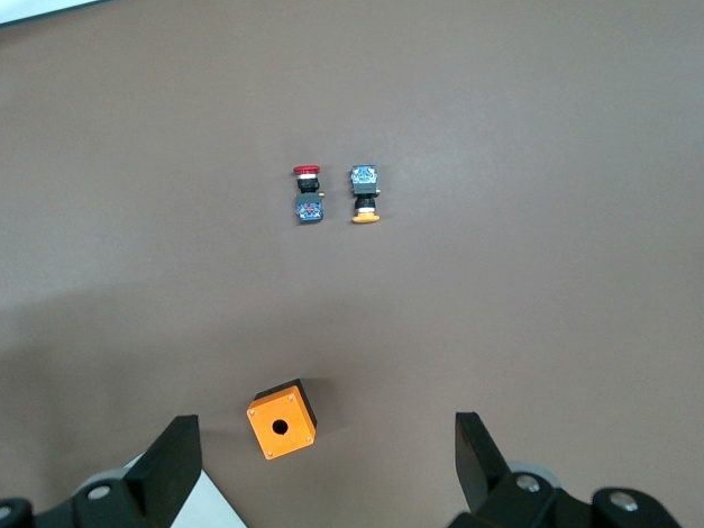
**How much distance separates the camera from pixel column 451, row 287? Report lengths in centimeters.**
Looks like 64.6 centimeters.

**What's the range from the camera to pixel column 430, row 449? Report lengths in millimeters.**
Its depth is about 668 millimeters.

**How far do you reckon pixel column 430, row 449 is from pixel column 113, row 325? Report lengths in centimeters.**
That's roughly 51.9 centimeters.

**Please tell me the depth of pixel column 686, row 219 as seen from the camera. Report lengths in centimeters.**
63.3 centimeters, roughly.

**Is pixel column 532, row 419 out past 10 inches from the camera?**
yep

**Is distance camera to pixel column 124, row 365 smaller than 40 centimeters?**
nope

